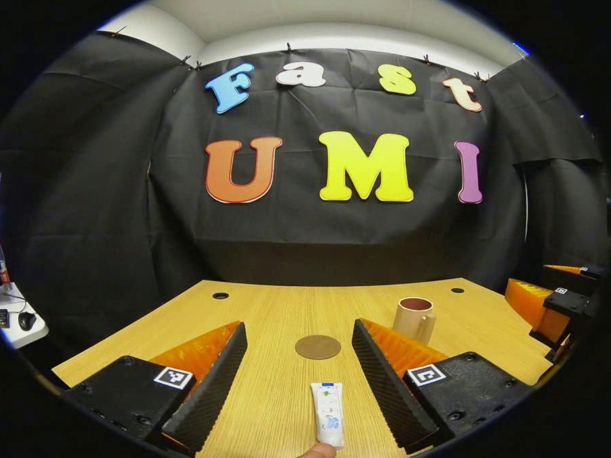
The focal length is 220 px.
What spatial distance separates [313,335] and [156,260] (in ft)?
2.138

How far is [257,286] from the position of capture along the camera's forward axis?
0.696 metres

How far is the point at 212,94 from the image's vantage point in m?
0.766

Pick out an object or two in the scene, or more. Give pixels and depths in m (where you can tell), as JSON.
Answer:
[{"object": "wooden desktop", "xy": [277, 312], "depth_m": 0.510}, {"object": "white toothpaste tube", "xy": [328, 413]}, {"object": "round brown coaster", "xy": [318, 347], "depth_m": 0.362}, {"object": "beige cup", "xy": [414, 319], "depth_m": 0.331}]

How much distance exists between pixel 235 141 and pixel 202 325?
0.719 metres

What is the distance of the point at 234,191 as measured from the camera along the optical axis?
2.397ft

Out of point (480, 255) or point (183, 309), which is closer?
point (183, 309)

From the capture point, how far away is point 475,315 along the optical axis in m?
0.405

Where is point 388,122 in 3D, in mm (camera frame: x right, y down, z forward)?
(343, -503, 746)

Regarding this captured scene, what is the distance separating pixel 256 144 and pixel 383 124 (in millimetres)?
515

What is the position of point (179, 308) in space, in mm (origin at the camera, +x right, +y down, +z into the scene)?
(-337, 238, 468)

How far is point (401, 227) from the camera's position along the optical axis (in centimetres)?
71.7

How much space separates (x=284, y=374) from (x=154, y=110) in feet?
3.748

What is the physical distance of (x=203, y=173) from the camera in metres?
0.736

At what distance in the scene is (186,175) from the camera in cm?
70.8

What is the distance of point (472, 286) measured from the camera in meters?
0.615

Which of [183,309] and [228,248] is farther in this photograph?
[228,248]
